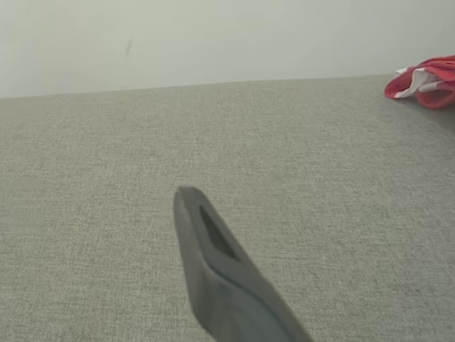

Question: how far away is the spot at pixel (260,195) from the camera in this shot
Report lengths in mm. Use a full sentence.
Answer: Looking through the camera, the spot at pixel (260,195) is about 278 millimetres away.

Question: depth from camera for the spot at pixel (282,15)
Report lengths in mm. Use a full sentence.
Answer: From the viewpoint of this photo, the spot at pixel (282,15) is 582 millimetres away.

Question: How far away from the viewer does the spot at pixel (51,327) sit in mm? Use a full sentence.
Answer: The spot at pixel (51,327) lies at roughly 191 millimetres from the camera.

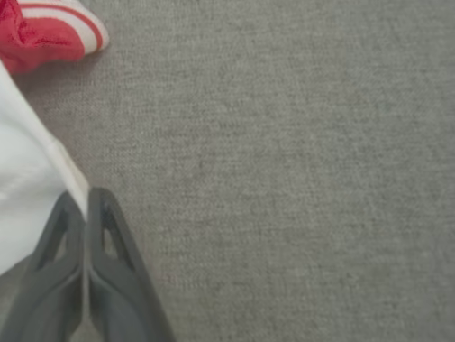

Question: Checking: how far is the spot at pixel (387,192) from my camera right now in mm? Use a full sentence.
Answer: The picture puts the spot at pixel (387,192) at a depth of 140 millimetres.

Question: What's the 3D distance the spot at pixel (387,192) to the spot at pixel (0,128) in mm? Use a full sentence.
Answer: The 3D distance between the spot at pixel (387,192) and the spot at pixel (0,128) comes to 108 millimetres.

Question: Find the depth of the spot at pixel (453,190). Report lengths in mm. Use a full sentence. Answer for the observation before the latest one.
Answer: The picture puts the spot at pixel (453,190) at a depth of 289 millimetres.

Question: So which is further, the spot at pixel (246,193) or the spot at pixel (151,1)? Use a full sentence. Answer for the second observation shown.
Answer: Between the spot at pixel (246,193) and the spot at pixel (151,1), the object deeper in the scene is the spot at pixel (151,1).

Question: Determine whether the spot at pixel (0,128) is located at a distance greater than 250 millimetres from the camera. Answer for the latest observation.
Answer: Nope

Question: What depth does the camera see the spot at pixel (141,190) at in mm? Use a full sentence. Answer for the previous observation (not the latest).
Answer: The spot at pixel (141,190) has a depth from the camera of 279 millimetres.

